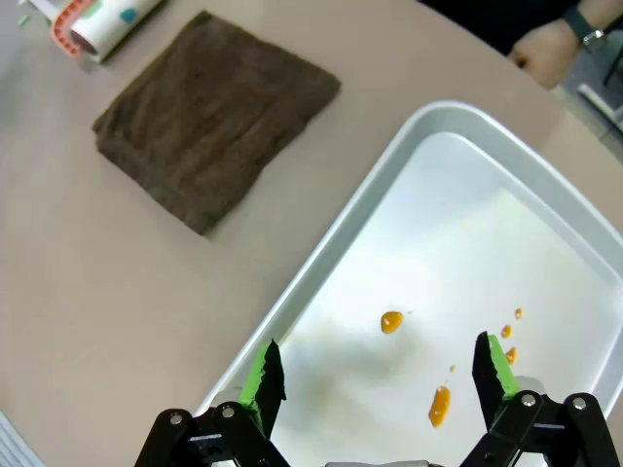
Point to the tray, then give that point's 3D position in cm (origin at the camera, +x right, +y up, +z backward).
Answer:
(468, 233), at (12.2, 0.8, -24.8)

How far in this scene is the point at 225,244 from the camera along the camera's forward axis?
0.251 meters

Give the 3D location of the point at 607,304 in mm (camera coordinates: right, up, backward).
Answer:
(273, -54, -235)

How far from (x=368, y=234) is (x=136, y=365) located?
0.652 feet

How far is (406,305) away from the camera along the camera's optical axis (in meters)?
0.241

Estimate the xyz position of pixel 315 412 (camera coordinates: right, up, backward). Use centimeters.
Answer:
(0.7, -11.8, -23.0)

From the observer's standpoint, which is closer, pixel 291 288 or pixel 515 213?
pixel 291 288

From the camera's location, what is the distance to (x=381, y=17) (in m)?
0.283

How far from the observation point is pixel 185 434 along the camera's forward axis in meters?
0.087

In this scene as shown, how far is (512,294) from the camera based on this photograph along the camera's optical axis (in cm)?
24.0

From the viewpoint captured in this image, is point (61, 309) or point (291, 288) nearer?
point (291, 288)

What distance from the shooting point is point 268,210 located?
254 mm

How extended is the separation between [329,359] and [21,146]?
0.361 meters

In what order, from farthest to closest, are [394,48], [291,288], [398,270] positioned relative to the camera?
[394,48] → [398,270] → [291,288]

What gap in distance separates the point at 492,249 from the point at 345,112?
0.156 m

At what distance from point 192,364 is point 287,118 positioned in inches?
7.65

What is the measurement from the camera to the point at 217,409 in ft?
0.315

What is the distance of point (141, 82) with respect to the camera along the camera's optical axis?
0.264 meters
